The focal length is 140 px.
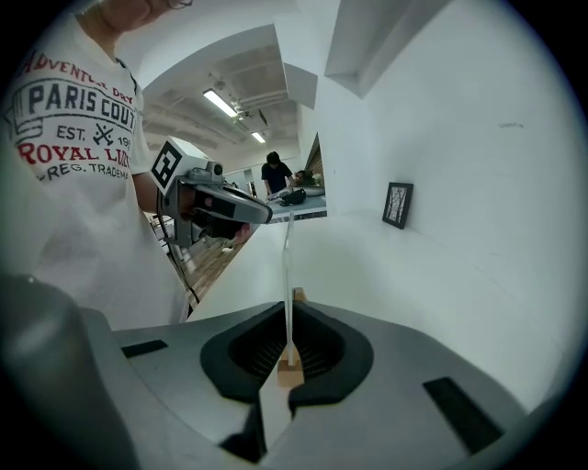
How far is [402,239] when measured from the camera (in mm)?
352

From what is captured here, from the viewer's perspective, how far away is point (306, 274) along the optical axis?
30.8cm

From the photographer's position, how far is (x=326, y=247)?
40.2cm

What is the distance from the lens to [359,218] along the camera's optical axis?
1.885ft

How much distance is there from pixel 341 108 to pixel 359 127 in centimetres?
12.3

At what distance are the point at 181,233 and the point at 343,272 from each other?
1.034 ft

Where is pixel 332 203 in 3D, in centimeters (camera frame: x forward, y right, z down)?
(79.5, 23.1, -18.0)

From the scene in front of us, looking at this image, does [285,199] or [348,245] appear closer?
[348,245]

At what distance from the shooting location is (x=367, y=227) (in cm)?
47.2

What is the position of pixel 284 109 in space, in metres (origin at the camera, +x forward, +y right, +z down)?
(3.049, -0.235, -3.385)

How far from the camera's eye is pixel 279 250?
0.438 m

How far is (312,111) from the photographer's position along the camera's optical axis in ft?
3.644

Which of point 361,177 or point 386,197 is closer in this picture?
point 386,197

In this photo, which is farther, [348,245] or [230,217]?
[348,245]

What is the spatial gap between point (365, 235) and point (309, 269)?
23.3cm

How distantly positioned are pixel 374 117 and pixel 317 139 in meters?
1.170

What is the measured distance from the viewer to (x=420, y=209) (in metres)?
0.336
